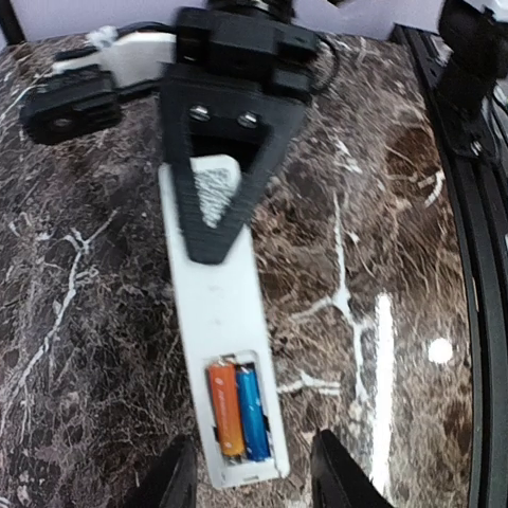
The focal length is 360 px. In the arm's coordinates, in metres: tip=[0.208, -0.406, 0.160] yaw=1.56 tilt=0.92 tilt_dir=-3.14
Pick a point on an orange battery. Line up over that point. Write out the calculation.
Orange battery: at (223, 375)
Going straight down, the gripper lands at: (257, 444)
Offset right in the picture ~ -0.012 m
Offset up in the picture ~ 0.029 m
Picture right, in the arm's axes = (cos(yaw), sin(yaw)) = (cos(1.56), sin(1.56)) = (0.011, 1.000)
Picture up, in the arm's axes = (-sin(yaw), cos(yaw)) = (-1.000, 0.011)
Move = offset right * picture right + offset up * picture up = -0.012 * (0.011, 1.000) + 0.029 * (-1.000, 0.011) = (-0.029, -0.012) m
New position = tip + move = (0.208, -0.406) + (-0.029, -0.012) = (0.179, -0.418) m
Distance to move = sqrt((-0.029)**2 + (-0.012)**2) = 0.031 m
Lined up before the move (within 0.02 m)? 0.031 >= 0.02, so no
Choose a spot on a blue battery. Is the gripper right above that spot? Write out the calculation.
Blue battery: at (247, 378)
Going straight down, the gripper lands at: (257, 444)
Offset right in the picture ~ -0.003 m
Offset up in the picture ~ 0.028 m
Picture right, in the arm's axes = (cos(yaw), sin(yaw)) = (cos(1.56), sin(1.56)) = (0.011, 1.000)
Picture up, in the arm's axes = (-sin(yaw), cos(yaw)) = (-1.000, 0.011)
Move = offset right * picture right + offset up * picture up = -0.003 * (0.011, 1.000) + 0.028 * (-1.000, 0.011) = (-0.028, -0.003) m
New position = tip + move = (0.208, -0.406) + (-0.028, -0.003) = (0.180, -0.409) m
Distance to move = sqrt((-0.028)**2 + (-0.003)**2) = 0.028 m
Lined up (within 0.02 m)? 0.028 >= 0.02, so no
